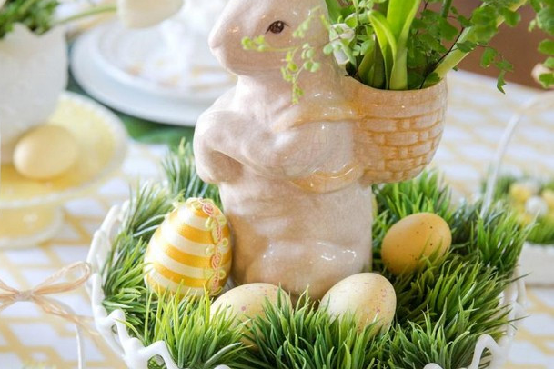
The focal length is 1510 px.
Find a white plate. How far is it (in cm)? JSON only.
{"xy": [129, 90], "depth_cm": 150.0}
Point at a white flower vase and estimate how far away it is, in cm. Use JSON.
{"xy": [7, 75], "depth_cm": 128.0}
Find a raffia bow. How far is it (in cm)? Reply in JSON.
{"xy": [15, 295], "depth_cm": 100.4}
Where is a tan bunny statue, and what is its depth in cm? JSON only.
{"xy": [259, 118], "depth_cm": 96.3}
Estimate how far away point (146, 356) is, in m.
0.95
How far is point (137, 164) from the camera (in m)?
1.43
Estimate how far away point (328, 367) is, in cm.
93.6
